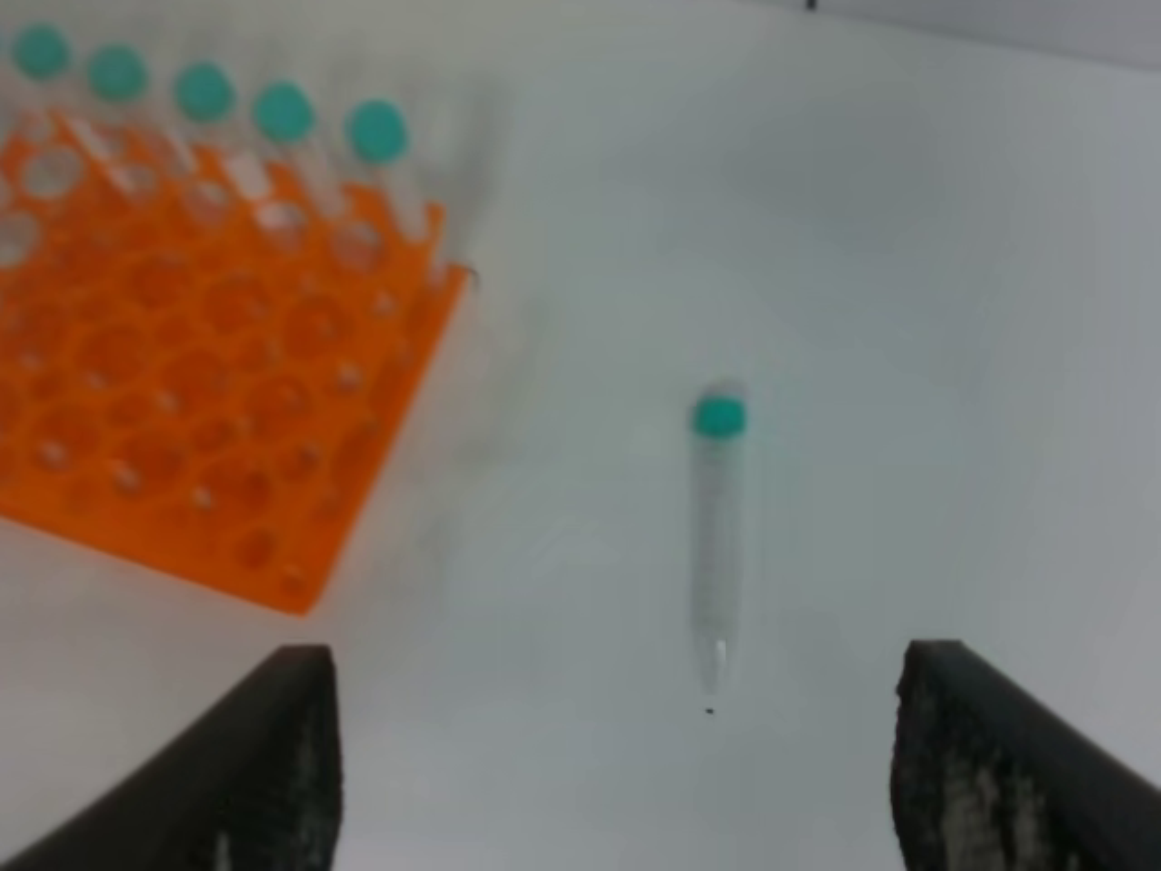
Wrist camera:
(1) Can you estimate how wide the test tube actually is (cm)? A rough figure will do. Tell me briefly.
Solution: The width of the test tube is 2 cm.
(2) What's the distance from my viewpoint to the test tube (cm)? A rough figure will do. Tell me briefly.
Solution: Measured from the camera, the test tube is 44 cm away.
